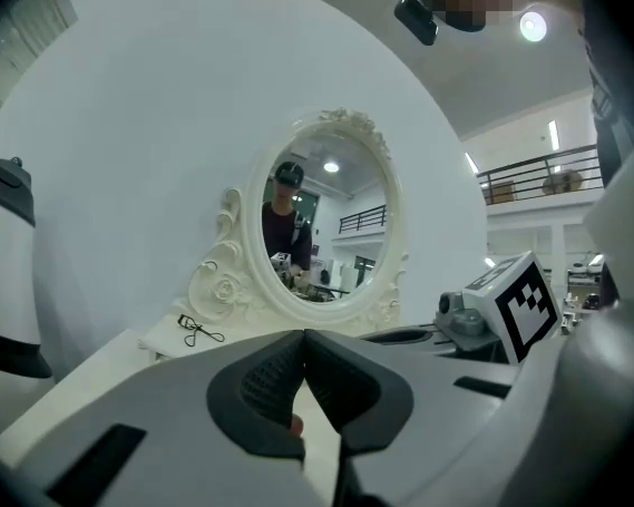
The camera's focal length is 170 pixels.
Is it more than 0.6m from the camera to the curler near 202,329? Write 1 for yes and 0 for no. 0
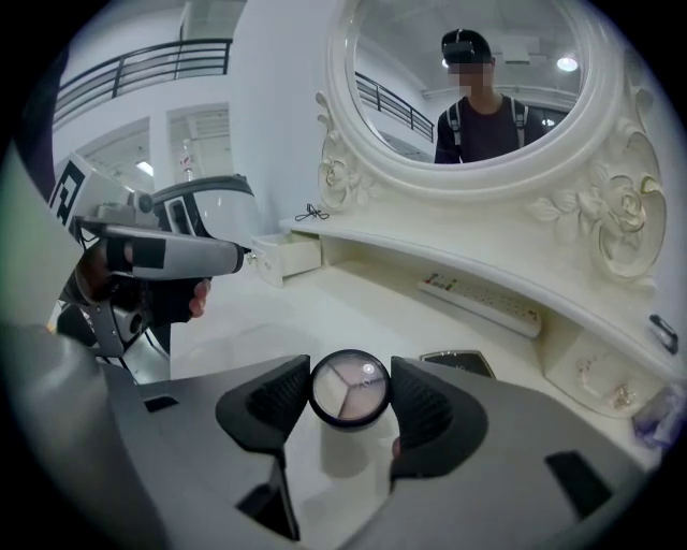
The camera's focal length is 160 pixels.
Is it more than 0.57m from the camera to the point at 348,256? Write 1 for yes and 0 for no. 0
